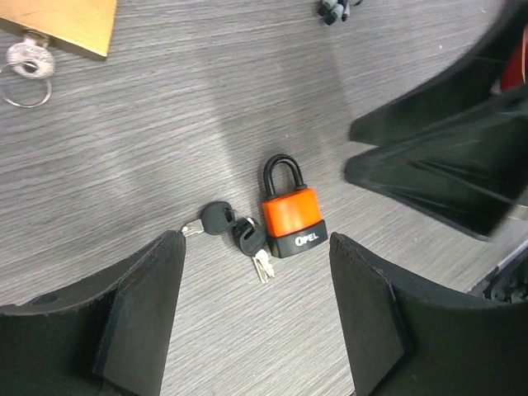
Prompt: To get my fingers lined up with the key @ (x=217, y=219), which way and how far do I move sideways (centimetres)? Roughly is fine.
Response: 3 cm left

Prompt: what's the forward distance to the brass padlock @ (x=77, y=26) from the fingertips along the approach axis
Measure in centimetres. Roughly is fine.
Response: 9 cm

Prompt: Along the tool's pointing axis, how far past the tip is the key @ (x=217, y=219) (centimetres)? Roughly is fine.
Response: 5 cm

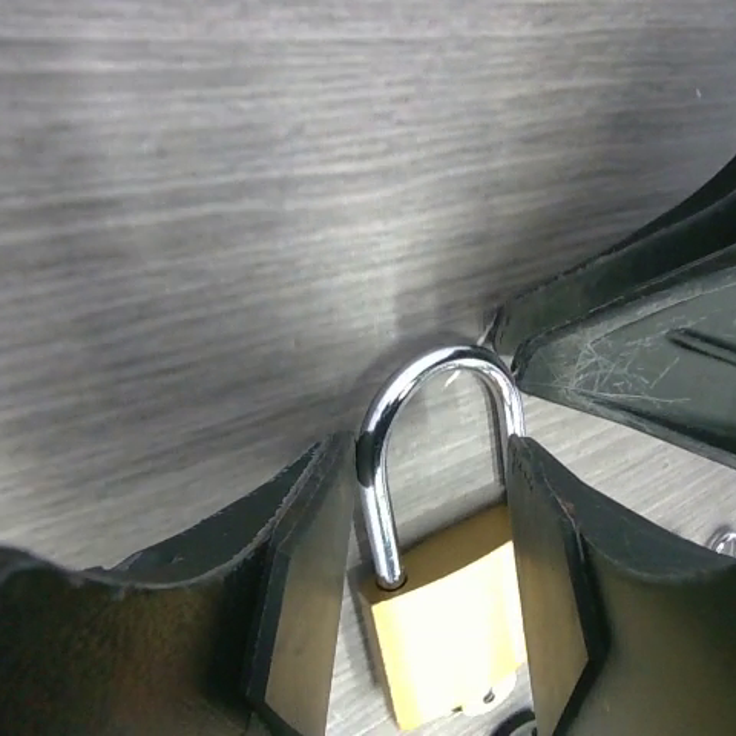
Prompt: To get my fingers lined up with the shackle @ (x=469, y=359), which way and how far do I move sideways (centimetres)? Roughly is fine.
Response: 1 cm right

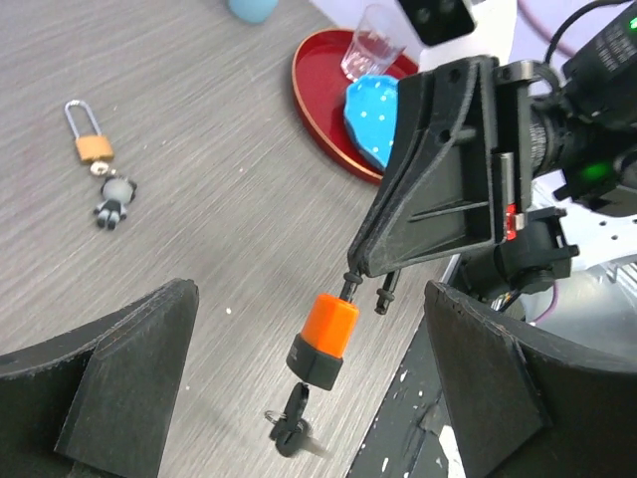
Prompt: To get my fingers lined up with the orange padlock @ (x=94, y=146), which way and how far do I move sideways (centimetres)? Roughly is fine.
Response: 22 cm left

